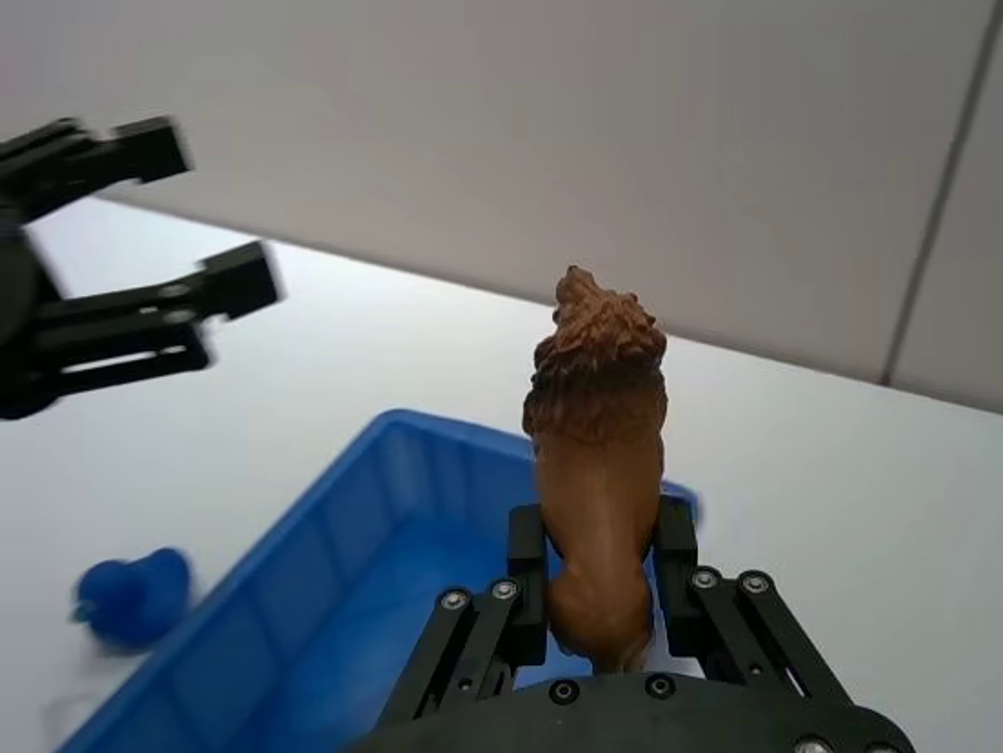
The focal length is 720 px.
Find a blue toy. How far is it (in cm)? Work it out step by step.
Pixel: (131, 601)
Endpoints: (124, 560), (143, 647)
Apparent size = sqrt((143 - 124)^2 + (647 - 560)^2) = 89 px
Real size ≈ 4.4 cm
Distance from the camera = focal length * real size / apparent size = 720 * 4.4 / 89 = 35.6 cm
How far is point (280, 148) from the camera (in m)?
0.666
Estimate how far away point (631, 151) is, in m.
0.521
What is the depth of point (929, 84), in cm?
41.6
